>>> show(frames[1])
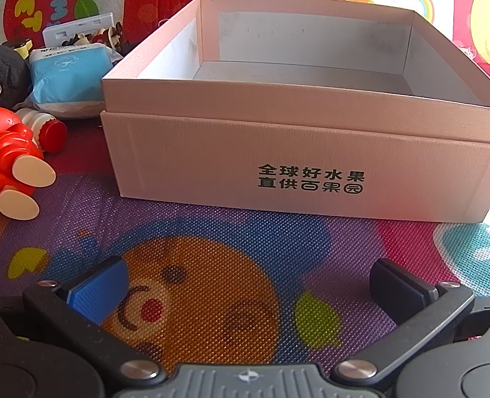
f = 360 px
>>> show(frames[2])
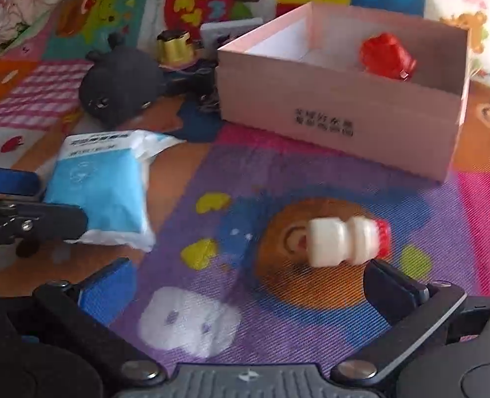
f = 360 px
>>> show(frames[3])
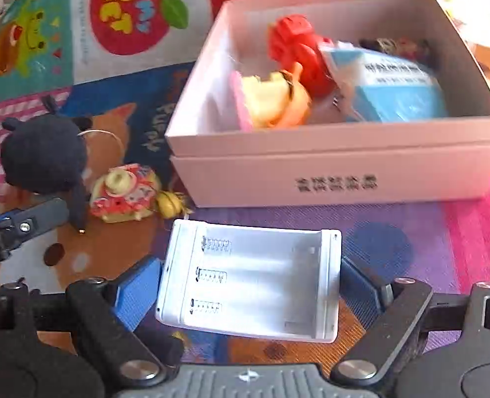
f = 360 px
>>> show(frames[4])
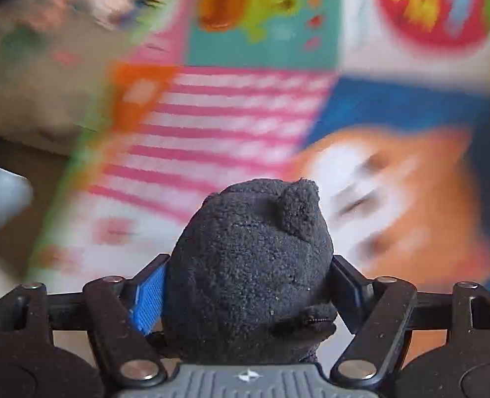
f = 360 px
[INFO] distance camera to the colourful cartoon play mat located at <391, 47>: 11.9in
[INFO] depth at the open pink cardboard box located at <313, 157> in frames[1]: 6.3in
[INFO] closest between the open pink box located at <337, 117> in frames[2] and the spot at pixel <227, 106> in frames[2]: the open pink box located at <337, 117> in frames[2]
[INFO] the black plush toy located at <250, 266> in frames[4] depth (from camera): 4.4in
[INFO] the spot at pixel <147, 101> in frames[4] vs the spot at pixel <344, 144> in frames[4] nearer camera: the spot at pixel <344, 144> in frames[4]
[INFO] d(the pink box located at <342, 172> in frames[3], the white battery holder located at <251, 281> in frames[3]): 4.4in
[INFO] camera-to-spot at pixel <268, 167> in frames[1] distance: 6.6in
